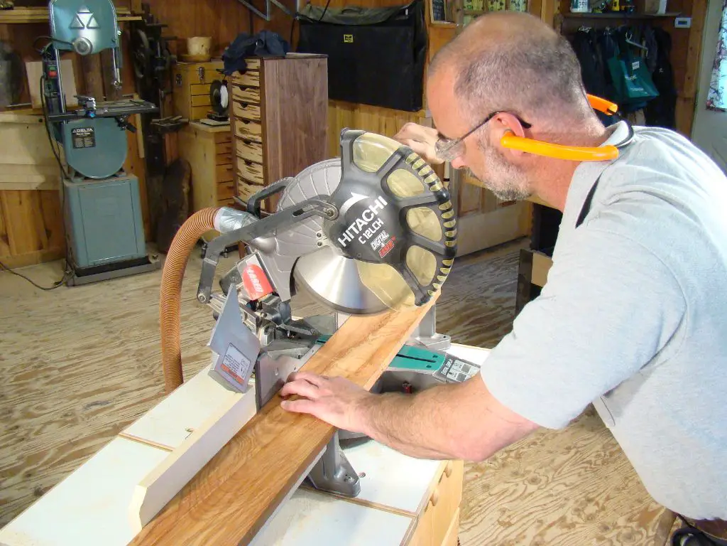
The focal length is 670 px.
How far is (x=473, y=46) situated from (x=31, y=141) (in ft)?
11.9

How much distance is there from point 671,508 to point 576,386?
1.33ft

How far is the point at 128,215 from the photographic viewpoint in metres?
4.01

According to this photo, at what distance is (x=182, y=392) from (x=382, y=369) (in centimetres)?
53

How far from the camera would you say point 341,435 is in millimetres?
1448

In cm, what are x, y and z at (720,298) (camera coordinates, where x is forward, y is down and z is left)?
(88, 3, -47)

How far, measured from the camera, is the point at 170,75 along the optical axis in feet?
14.9

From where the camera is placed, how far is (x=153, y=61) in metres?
4.22

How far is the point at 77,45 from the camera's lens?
337cm

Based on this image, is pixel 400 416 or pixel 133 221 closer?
pixel 400 416

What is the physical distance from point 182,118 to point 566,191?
12.5ft

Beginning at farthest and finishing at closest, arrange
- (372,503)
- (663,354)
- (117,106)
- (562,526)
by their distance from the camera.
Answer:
1. (117,106)
2. (562,526)
3. (372,503)
4. (663,354)

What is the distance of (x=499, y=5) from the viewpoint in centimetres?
412

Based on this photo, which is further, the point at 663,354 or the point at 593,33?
the point at 593,33

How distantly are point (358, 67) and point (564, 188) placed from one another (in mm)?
3367

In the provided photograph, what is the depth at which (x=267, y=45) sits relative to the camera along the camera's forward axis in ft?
12.4

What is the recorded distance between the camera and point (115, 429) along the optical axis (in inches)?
103

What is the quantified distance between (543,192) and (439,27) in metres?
2.94

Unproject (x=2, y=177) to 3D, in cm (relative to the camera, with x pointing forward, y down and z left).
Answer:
(399, -57, 215)

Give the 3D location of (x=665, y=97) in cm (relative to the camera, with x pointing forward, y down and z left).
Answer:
(446, -117, -201)

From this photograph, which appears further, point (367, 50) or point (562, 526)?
point (367, 50)

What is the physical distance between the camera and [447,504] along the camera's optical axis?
5.17 feet

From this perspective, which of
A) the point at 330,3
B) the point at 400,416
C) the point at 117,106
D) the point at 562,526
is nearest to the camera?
the point at 400,416
